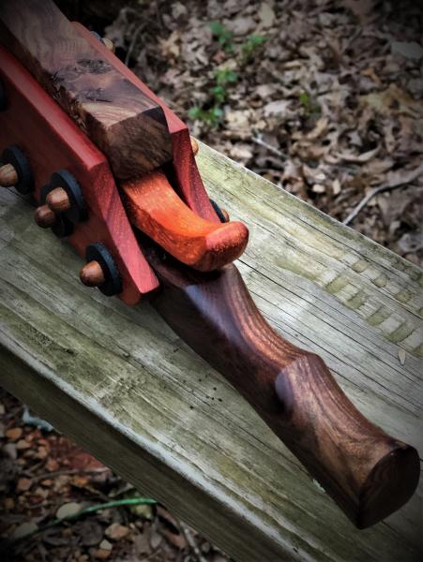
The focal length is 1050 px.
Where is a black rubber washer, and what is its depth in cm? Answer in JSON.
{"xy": [106, 267], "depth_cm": 51.9}
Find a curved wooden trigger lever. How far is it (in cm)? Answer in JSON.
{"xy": [181, 225], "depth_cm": 49.4}
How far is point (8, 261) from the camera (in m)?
0.561
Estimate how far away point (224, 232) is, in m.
0.472
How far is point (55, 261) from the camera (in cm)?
56.5
